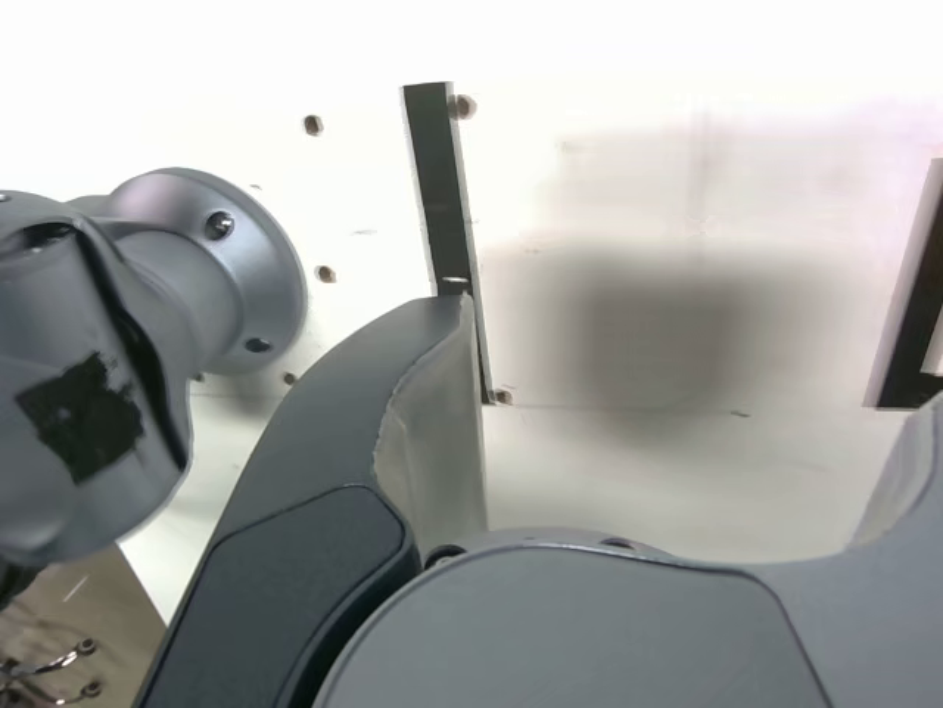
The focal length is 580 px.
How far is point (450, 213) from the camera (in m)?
0.243
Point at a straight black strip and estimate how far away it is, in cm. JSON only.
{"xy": [433, 133], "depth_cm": 22.8}
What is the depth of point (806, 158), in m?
0.205
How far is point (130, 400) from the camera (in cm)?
20.2
